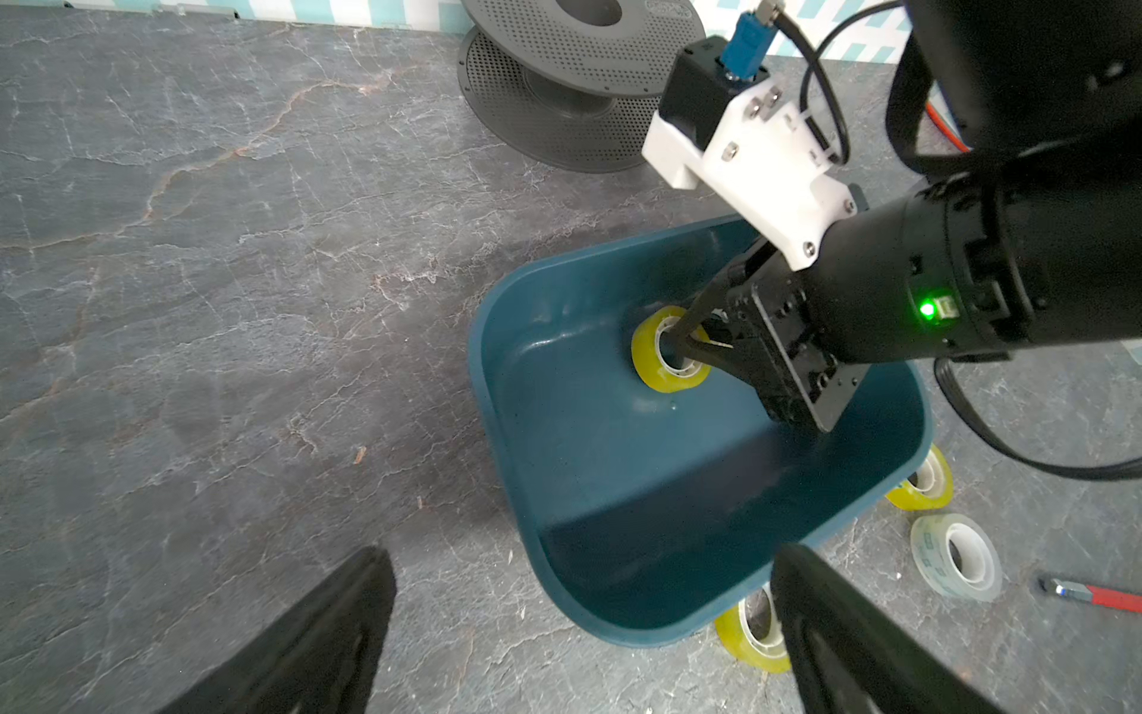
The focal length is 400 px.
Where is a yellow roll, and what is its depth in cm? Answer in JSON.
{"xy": [922, 497], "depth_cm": 26.2}
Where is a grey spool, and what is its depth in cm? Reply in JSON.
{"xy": [580, 132], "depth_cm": 34.1}
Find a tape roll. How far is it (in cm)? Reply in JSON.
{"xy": [953, 551], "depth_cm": 26.7}
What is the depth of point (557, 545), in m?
0.211
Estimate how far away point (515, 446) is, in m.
0.226
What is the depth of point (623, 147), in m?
0.347
